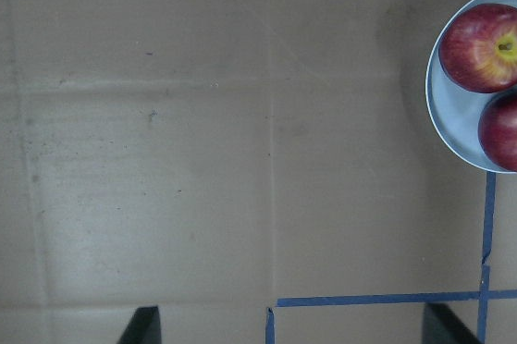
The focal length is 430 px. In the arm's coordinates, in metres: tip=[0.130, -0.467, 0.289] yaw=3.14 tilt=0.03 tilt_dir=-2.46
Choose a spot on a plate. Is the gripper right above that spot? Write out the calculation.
Plate: at (455, 108)
Going straight down, the gripper lands at: (264, 192)
Gap right in the picture ≈ 0.199 m
Gap up in the picture ≈ 0.082 m
Picture right, in the arm's axes = (cos(yaw), sin(yaw)) = (cos(3.14), sin(3.14)) = (-1.000, 0.002)
Picture up, in the arm's axes = (-sin(yaw), cos(yaw)) = (-0.002, -1.000)
Move = gap right × picture right + gap up × picture up = 0.199 × (-1.000, 0.002) + 0.082 × (-0.002, -1.000) = (-0.199, -0.082) m
Target = tip + move = (0.130, -0.467) + (-0.199, -0.082) = (-0.069, -0.549) m
Distance to move = √((-0.199)² + (-0.082)²) = 0.215 m
Lined up (within 0.02 m)? 0.215 ≥ 0.02, so no
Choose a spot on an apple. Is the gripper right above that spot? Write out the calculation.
Apple: at (490, 43)
Going straight down, the gripper lands at: (264, 192)
Gap right in the picture ≈ 0.195 m
Gap up in the picture ≈ 0.135 m
Picture right, in the arm's axes = (cos(yaw), sin(yaw)) = (cos(3.14), sin(3.14)) = (-1.000, 0.002)
Picture up, in the arm's axes = (-sin(yaw), cos(yaw)) = (-0.002, -1.000)
Move = gap right × picture right + gap up × picture up = 0.195 × (-1.000, 0.002) + 0.135 × (-0.002, -1.000) = (-0.195, -0.135) m
Target = tip + move = (0.130, -0.467) + (-0.195, -0.135) = (-0.065, -0.602) m
Distance to move = √((-0.195)² + (-0.135)²) = 0.237 m
Lined up (within 0.02 m)? 0.237 ≥ 0.02, so no
